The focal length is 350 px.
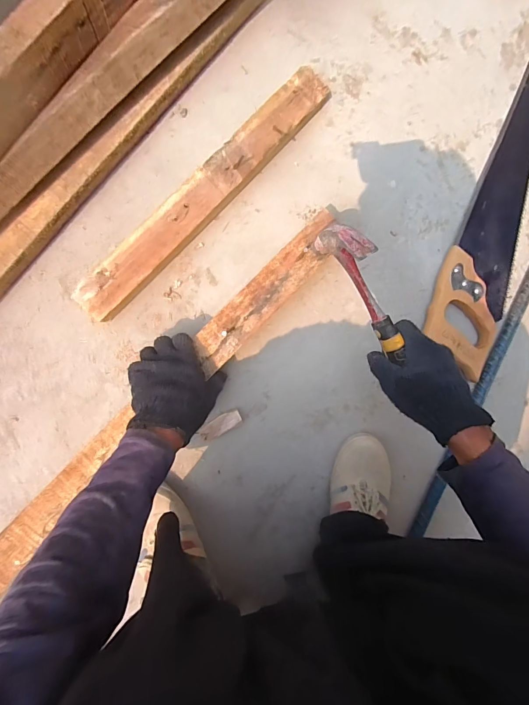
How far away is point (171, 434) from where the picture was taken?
371 mm

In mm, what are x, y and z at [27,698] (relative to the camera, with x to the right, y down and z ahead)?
(-130, 190, 193)

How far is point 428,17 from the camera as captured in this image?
0.570 metres

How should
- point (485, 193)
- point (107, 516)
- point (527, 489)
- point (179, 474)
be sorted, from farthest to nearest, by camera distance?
point (485, 193)
point (179, 474)
point (527, 489)
point (107, 516)

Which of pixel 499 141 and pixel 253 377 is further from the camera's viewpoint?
pixel 499 141

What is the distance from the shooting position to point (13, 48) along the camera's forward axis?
1.165 feet

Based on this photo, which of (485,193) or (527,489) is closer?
(527,489)

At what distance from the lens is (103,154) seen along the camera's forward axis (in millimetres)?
461

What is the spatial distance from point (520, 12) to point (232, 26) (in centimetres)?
51.3

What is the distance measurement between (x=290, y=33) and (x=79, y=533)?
710 mm

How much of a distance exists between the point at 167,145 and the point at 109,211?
128 millimetres

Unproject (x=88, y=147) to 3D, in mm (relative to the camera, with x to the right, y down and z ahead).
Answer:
(-231, -269, 459)

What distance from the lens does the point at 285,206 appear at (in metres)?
0.536

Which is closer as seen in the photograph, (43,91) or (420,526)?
(43,91)

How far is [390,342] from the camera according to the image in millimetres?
409

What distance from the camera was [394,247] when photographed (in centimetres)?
56.6

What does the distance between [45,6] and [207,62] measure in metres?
0.213

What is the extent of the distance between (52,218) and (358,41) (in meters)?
0.538

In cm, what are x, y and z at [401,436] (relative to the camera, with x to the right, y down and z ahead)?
(22.7, 13.9, 57.9)

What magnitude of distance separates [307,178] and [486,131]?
1.071 ft

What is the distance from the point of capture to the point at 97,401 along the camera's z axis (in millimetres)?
501

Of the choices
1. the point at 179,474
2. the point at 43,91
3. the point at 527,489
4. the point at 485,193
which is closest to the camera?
the point at 527,489

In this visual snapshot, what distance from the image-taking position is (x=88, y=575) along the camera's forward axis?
267mm
